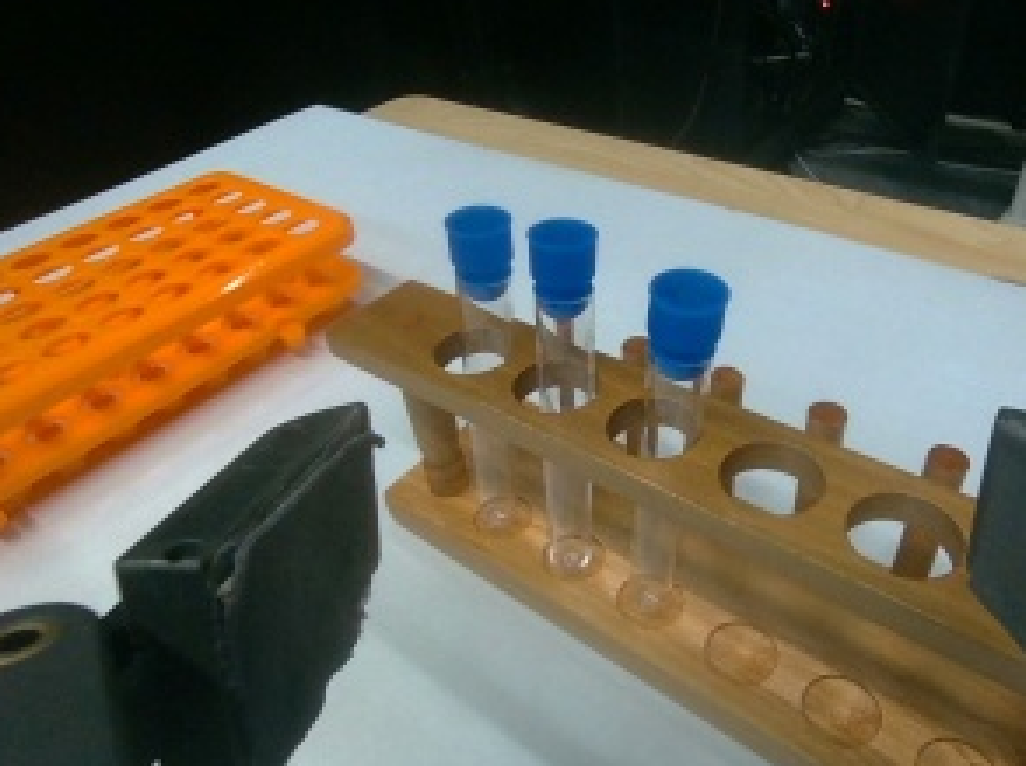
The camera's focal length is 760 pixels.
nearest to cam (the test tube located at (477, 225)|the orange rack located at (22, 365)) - the test tube
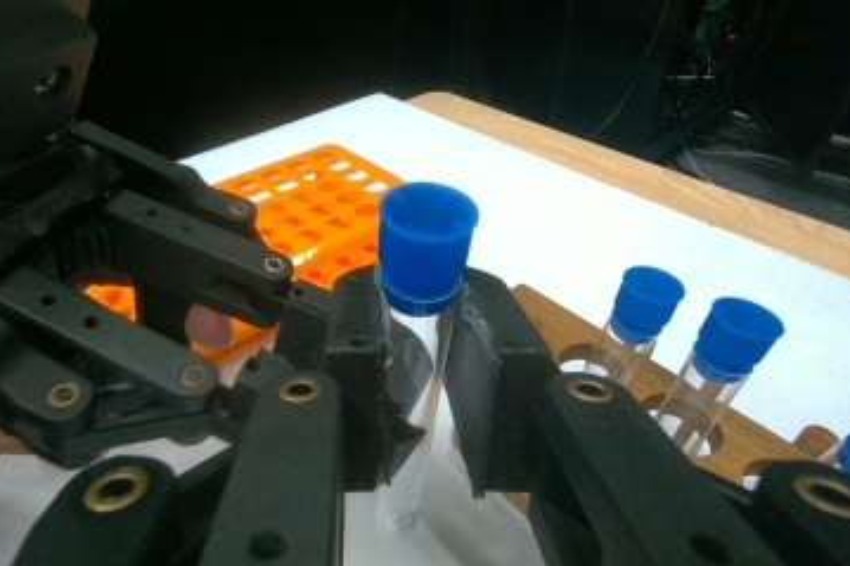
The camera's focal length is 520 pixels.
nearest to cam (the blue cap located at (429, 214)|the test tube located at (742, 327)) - the blue cap
